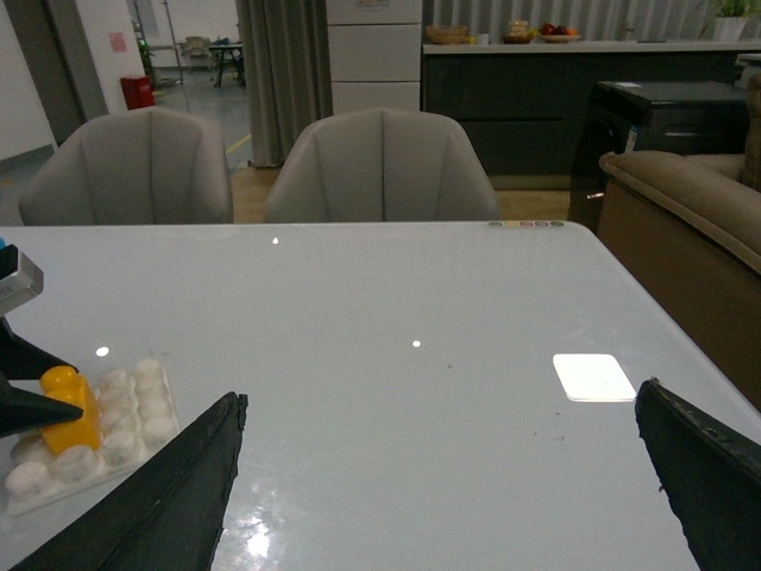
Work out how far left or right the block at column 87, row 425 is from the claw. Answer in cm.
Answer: Left: 25.5 cm
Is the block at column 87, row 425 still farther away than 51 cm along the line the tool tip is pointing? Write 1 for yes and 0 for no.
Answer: 0
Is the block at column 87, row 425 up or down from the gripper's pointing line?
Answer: Down
